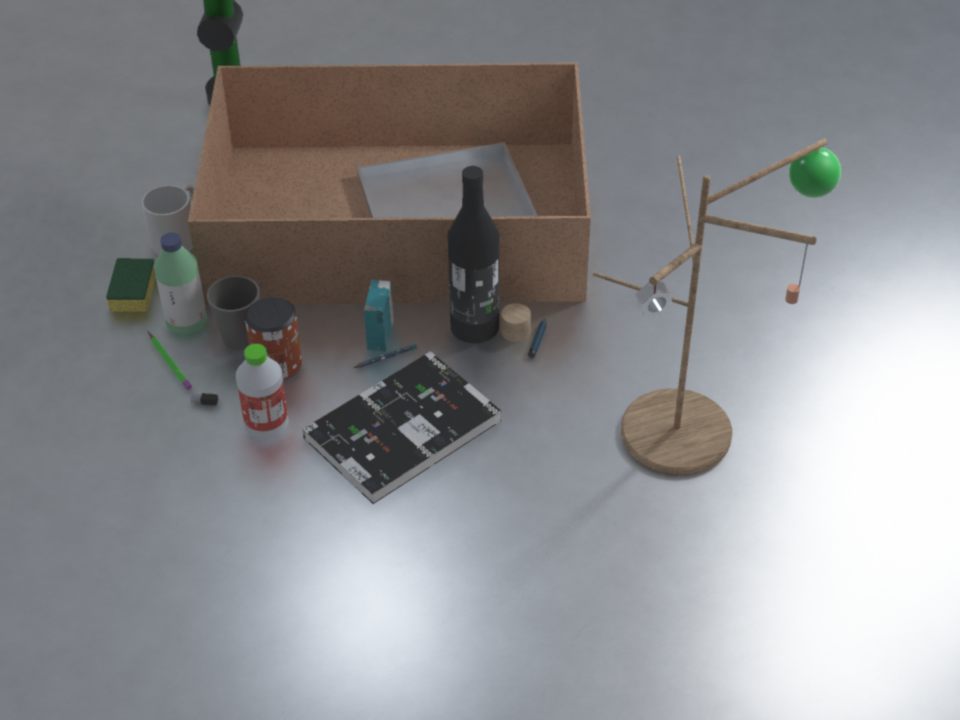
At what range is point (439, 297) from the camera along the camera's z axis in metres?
2.445

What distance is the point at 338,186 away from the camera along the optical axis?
2.652 m

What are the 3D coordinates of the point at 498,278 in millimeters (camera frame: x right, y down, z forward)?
(28, -121, 2330)

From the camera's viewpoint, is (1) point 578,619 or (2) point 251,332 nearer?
(1) point 578,619

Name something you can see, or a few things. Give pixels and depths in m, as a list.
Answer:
- can (276, 332): 2.261 m
- bottle (474, 265): 2.275 m

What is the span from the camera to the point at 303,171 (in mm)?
2682

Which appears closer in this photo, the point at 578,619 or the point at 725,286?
the point at 578,619

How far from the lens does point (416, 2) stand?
120.20 inches

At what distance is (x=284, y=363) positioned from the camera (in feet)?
7.576

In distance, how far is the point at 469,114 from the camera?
268.1 centimetres

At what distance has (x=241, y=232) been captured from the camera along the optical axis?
7.706 feet

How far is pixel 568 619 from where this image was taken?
203.0 cm

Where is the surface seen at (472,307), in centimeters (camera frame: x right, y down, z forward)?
(-1.1, -7.8, 233.5)

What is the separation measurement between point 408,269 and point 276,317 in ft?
0.785

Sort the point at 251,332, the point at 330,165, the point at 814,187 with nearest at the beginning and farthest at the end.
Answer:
the point at 814,187, the point at 251,332, the point at 330,165

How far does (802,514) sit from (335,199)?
37.97 inches

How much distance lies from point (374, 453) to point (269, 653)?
1.118ft

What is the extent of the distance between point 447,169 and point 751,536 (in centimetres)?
89.8
